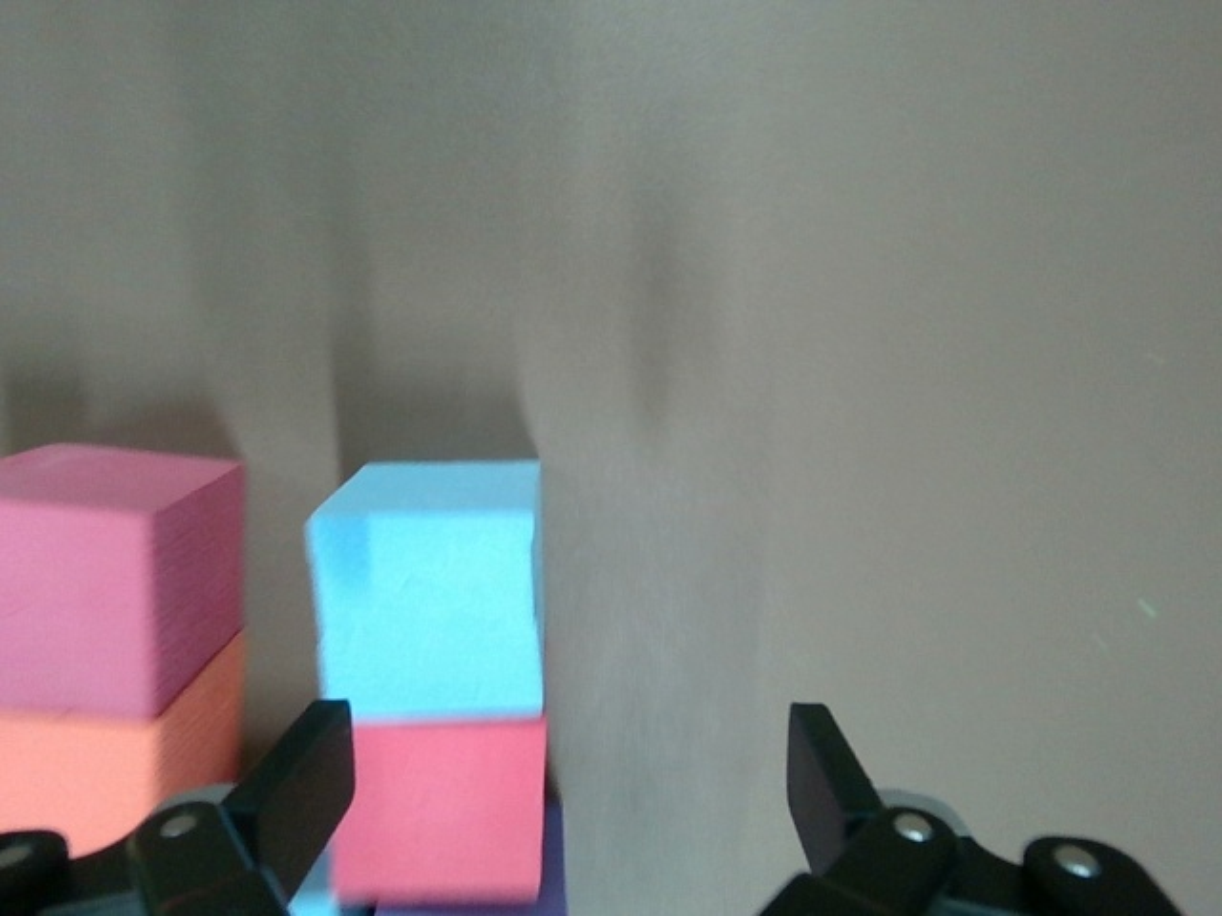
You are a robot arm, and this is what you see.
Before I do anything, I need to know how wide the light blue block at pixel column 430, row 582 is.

Something like 0.057 m.

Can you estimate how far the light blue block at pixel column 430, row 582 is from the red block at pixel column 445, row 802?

Estimated: 0.066 m.

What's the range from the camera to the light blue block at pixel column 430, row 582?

It's 0.189 m away.

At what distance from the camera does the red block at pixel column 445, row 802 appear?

Its depth is about 0.204 m.

